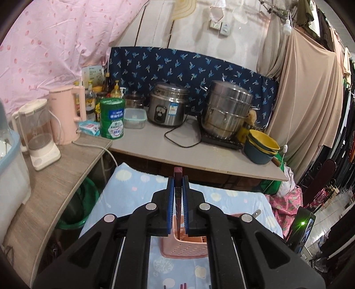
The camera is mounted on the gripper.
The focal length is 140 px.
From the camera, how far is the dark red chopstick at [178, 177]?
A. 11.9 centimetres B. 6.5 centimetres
A.
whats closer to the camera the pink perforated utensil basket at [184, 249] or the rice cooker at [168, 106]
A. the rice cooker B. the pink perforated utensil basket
B.
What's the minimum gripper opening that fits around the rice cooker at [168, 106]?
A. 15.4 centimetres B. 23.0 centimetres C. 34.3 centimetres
B.
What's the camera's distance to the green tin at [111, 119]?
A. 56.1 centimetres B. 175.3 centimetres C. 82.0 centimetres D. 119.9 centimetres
A.
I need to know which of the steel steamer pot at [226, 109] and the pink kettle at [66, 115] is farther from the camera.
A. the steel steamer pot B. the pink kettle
A.
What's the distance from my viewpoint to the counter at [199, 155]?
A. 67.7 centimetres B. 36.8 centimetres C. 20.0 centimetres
A.
